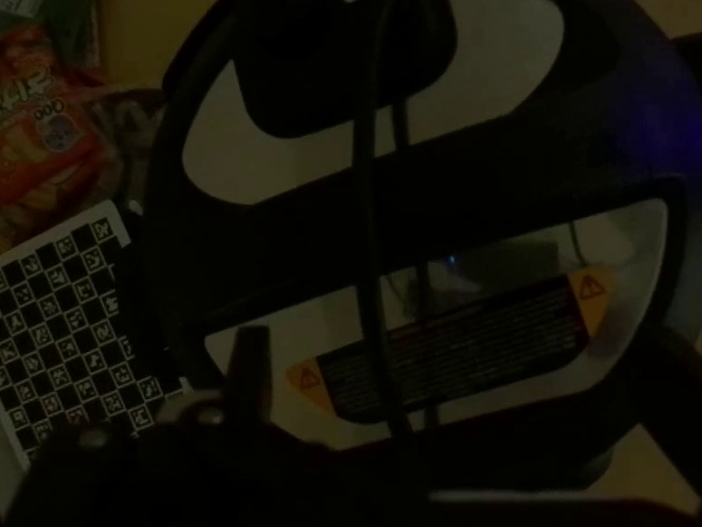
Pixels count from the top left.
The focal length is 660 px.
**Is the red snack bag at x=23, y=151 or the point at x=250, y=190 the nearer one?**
point at x=250, y=190

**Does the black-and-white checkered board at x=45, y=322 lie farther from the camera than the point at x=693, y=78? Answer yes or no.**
yes

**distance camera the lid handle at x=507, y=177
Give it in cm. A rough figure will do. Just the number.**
26

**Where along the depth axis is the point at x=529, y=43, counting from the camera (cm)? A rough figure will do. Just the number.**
27

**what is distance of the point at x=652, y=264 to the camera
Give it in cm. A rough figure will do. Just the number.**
26

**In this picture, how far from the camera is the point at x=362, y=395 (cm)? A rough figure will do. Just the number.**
28

